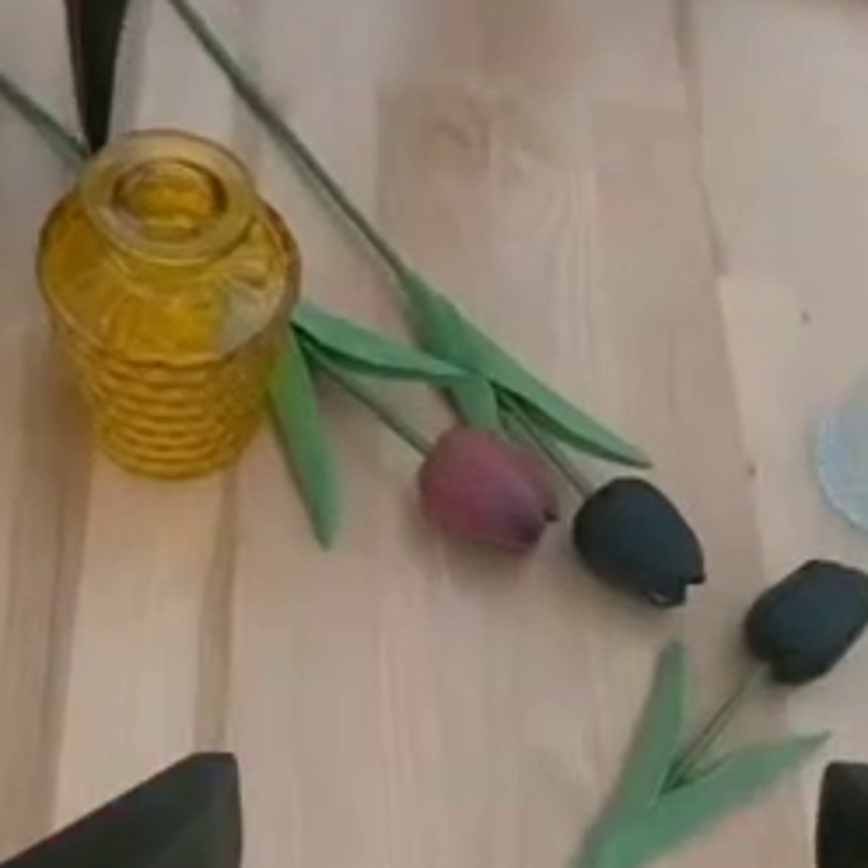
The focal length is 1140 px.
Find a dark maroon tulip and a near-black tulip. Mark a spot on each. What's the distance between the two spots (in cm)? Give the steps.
Dark maroon tulip: at (484, 481), depth ≈ 36.0 cm
Near-black tulip: at (631, 533), depth ≈ 36.0 cm
Gap across the image ≈ 5.0 cm
Depth gap = 36.0 - 36.0 = 0.0 cm
Total distance = √(gap across the image² + depth gap²) = √(5.0² + 0.0²) = 5.0 cm
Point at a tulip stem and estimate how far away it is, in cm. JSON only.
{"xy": [369, 400], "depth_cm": 39.3}
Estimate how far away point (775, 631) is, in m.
0.365
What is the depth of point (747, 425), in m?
0.428
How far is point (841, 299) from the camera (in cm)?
46.6
